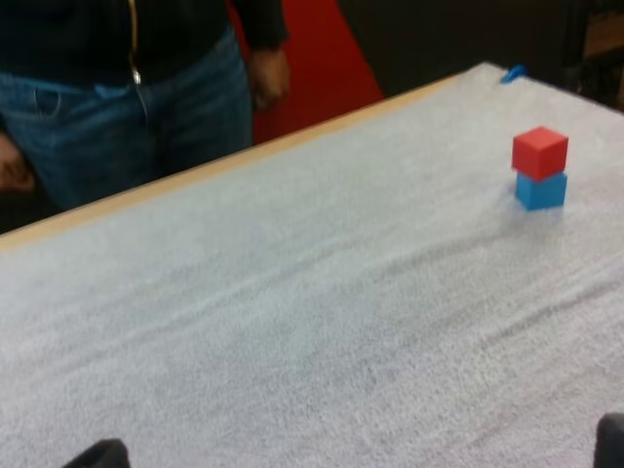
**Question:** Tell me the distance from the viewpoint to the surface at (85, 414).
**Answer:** Roughly 0.52 metres

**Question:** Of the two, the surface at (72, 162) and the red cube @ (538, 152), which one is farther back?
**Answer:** The surface at (72, 162)

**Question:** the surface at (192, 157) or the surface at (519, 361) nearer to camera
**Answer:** The surface at (519, 361)

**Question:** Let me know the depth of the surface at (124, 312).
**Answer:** Roughly 0.62 metres

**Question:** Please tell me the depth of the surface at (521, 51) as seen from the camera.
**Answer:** Roughly 1.32 metres

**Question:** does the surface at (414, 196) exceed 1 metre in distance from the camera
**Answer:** No

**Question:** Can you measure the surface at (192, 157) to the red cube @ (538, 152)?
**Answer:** Roughly 0.50 metres

